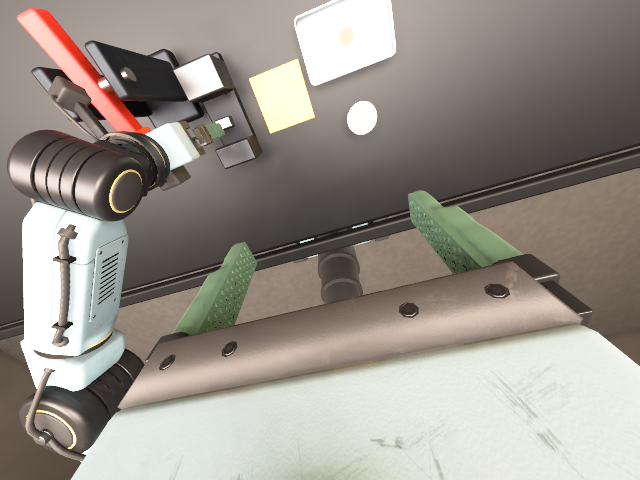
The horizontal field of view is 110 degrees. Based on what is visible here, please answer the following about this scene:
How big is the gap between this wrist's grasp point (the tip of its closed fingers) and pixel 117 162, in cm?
20.6

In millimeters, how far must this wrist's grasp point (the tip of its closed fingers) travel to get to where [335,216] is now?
434

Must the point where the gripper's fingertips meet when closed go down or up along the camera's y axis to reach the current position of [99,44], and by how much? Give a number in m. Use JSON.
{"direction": "up", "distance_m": 0.222}

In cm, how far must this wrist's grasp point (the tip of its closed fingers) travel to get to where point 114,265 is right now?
26.7

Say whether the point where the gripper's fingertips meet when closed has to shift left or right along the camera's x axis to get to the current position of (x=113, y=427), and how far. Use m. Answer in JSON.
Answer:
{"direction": "left", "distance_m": 0.054}

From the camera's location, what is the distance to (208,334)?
2.81 inches

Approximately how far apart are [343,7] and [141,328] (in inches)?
100.70

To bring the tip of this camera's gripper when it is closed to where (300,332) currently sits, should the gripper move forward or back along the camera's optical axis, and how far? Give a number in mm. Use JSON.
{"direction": "back", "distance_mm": 91}

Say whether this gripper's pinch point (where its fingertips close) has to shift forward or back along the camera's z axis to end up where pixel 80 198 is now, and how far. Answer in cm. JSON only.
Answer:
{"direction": "forward", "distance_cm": 4.2}

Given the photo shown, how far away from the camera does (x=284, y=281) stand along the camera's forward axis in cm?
171.9

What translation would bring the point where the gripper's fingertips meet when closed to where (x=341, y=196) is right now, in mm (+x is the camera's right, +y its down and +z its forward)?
(49, -101, 401)

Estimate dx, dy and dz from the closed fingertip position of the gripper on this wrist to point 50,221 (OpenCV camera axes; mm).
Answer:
(-248, -11, 51)

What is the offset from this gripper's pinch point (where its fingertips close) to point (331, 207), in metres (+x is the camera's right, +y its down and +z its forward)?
(0.025, -0.076, 0.416)

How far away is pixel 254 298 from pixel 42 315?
5.390 ft

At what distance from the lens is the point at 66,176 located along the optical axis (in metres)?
0.188

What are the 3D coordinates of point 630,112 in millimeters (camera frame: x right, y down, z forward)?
(645, -265, 467)

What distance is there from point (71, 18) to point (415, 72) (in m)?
0.610

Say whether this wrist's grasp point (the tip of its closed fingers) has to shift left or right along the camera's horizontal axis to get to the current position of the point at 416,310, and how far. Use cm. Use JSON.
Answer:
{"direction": "right", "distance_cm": 2.0}

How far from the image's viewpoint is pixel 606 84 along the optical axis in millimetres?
441

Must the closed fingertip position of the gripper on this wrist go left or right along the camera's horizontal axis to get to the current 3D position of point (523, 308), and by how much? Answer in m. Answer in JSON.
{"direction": "right", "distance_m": 0.040}
